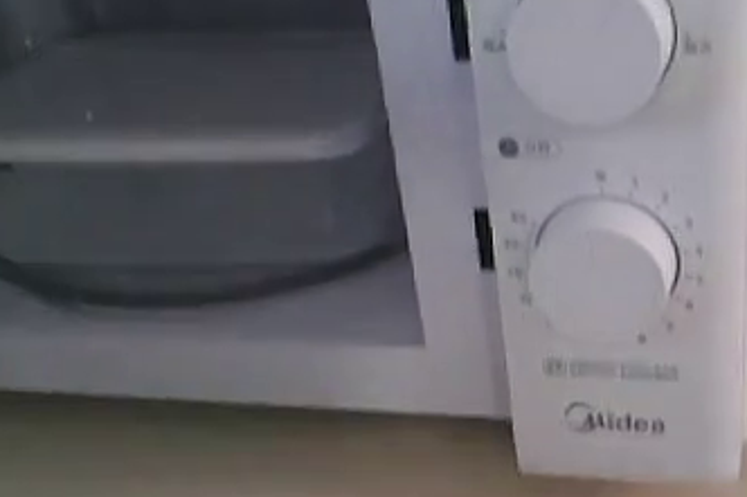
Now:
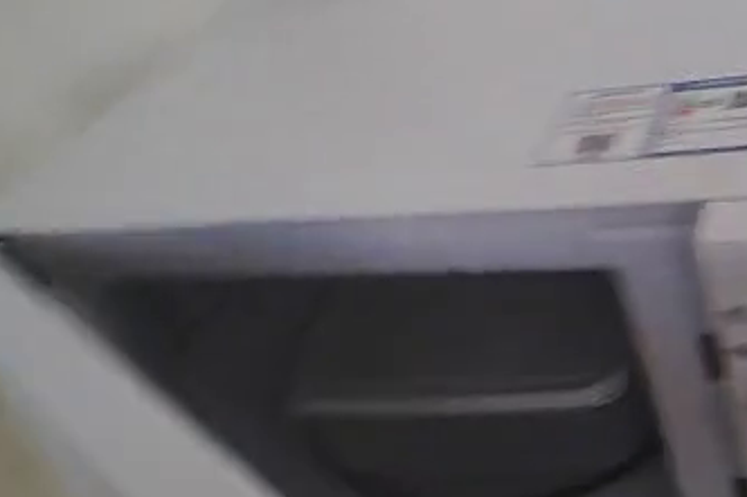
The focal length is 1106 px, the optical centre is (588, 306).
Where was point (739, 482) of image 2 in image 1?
[479, 216]
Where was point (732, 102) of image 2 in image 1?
out of view
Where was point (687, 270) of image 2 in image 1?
out of view
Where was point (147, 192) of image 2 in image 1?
out of view
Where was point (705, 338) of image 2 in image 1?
out of view
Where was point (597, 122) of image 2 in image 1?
out of view
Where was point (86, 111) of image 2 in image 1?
out of view
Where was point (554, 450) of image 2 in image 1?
[274, 226]
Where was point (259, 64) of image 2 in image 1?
out of view
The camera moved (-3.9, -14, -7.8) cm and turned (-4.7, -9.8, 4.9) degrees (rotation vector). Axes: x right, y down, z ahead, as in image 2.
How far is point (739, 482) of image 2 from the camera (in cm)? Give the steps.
Match in image 1: (479, 216)
Lens distortion: small
Corrected for the turn = (479, 216) rotated by (4.7, 9.8, -4.9) degrees = (657, 126)
Disparity in y = 126 - 482 = -356 px
Pixels from centre = 126 - 306 = -180 px
Depth = (focal length * move down - pixels from centre * move ahead) / disparity = (1106 * (-14) - (-180) * (-7.8)) / (-356) = (-15484 - 1404) / (-356) = -16888 / (-356) = 47.4 cm
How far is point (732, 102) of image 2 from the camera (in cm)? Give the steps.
Match in image 1: out of view, so can't triangulate
Depth ~ 43.9 cm
